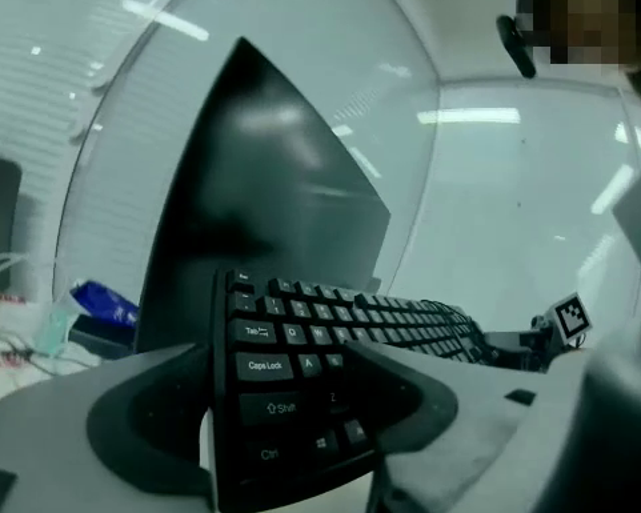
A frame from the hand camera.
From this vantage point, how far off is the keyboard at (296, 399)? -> Approximately 8.7 centimeters.
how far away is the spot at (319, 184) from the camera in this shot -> Approximately 30.1 centimeters.
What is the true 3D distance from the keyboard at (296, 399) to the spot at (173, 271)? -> Approximately 15.5 centimeters.
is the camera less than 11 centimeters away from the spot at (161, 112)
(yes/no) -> No.
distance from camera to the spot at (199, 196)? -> Approximately 15.9 centimeters.
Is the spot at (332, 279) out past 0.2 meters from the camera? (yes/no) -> Yes.
